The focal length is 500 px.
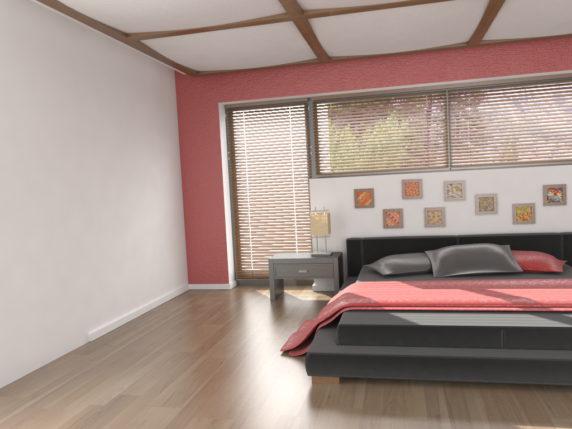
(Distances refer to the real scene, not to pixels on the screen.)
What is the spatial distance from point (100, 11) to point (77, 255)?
1.78 m

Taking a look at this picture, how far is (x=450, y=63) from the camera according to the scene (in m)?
4.95

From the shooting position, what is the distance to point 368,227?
514 cm

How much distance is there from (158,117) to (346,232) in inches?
90.9

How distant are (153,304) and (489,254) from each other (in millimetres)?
3159

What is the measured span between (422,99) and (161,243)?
312cm

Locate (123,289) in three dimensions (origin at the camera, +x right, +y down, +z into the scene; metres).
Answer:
(-1.45, 0.67, 4.42)

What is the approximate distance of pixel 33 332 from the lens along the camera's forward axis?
3.33m

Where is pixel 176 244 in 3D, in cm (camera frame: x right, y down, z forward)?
(-121, 33, 550)

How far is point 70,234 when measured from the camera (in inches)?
147

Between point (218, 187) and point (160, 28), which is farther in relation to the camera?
point (218, 187)

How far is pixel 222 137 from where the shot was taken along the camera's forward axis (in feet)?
18.4

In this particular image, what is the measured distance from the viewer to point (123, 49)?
15.0ft

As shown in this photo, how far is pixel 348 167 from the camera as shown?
17.8 feet

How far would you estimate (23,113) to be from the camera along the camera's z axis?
3.31 metres

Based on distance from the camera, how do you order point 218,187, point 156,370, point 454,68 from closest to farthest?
point 156,370 < point 454,68 < point 218,187

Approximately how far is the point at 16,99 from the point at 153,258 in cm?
215

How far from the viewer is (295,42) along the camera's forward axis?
4229 mm

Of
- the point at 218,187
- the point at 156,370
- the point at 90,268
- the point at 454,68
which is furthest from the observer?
the point at 218,187

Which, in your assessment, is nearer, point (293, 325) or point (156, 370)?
point (156, 370)

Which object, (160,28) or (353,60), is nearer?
(160,28)

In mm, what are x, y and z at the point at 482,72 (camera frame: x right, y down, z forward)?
(1942, -1402, 4885)

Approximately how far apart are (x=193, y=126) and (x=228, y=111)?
44cm
